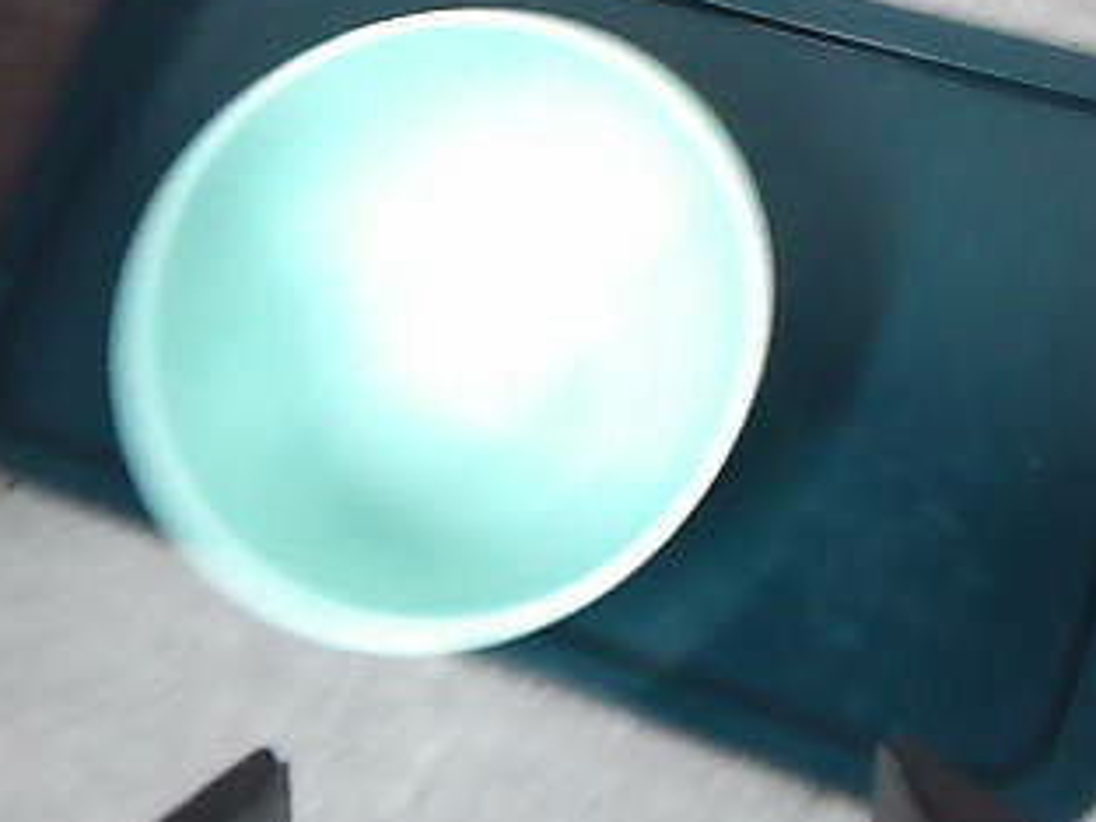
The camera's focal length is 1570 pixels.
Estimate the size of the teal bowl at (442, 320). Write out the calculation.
Physical span ≈ 12.1 cm
Opposite edges: (113, 332), (768, 332)
Span in pixels = 768 − 113 = 655 px
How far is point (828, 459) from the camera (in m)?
0.327
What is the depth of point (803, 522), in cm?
32.5
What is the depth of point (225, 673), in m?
0.340
